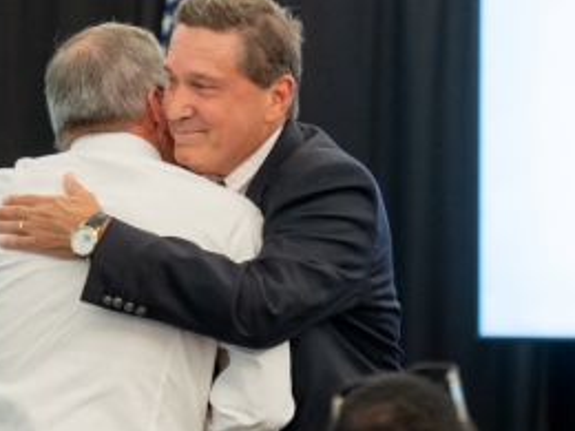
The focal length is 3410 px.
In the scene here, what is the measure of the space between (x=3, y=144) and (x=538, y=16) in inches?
76.4

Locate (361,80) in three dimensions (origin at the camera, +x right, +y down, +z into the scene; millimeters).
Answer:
(235, -428, 10837)

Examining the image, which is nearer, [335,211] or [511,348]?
[335,211]

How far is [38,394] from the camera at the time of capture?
18.4ft

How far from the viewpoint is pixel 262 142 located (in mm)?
6319

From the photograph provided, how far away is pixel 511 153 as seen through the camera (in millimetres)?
9979

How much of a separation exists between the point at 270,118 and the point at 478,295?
3.73m

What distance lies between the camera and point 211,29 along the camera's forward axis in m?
6.29

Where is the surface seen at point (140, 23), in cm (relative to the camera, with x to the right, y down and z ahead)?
(-47, -62, 1092)

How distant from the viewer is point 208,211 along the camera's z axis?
19.2 ft

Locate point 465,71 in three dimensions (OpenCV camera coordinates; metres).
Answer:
(0.56, -0.45, 10.80)

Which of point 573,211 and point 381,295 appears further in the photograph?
point 573,211

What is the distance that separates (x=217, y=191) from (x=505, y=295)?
4.15 metres

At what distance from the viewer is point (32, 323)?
5711mm

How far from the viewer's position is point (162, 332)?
5701mm

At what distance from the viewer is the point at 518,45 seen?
10.00 metres

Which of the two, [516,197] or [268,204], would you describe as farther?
[516,197]

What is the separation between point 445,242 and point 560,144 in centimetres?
93

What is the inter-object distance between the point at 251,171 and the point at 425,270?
4.53 m

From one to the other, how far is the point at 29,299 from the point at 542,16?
4476mm

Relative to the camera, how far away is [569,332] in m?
9.91
